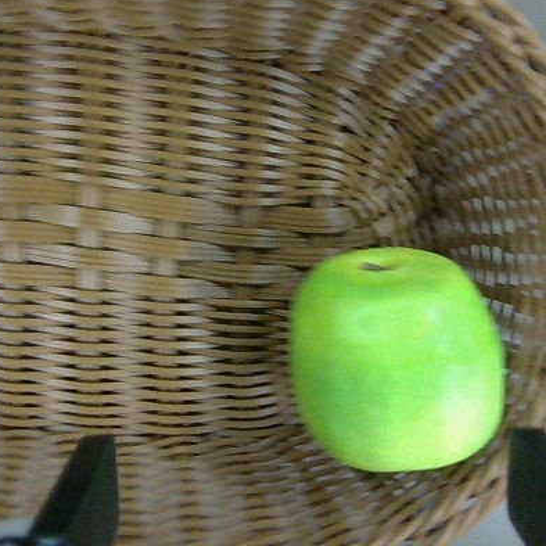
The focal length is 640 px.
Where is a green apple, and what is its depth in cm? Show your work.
Position in the image: (398, 351)
Endpoints: (397, 247), (397, 470)
Span in the image = 470 - 247 = 223 px
Actual span ~ 8.3 cm
Depth = focal length * actual span / span in the image = 640 * 8.3 / 223 = 23.8 cm
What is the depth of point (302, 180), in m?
0.28
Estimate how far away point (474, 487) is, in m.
0.25
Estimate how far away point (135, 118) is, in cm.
26.6
